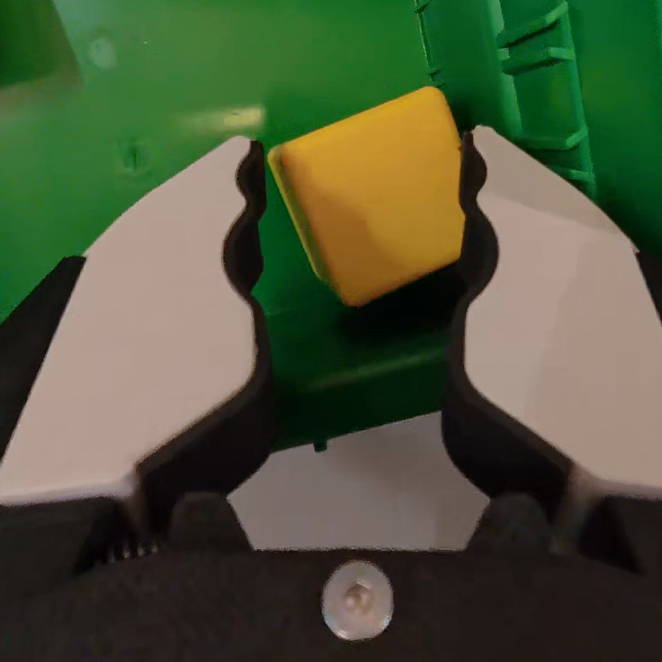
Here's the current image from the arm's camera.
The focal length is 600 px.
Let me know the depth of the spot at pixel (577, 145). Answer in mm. The depth is 106 mm.
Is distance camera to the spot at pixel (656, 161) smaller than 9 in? yes
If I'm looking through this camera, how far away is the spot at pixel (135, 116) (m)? Maybe 0.168 m.
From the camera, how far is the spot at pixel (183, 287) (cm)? About 8.9 cm.
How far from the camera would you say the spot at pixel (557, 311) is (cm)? Close to 8.3 cm.
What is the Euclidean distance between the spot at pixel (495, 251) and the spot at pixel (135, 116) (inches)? Around 4.8 in, point to point.
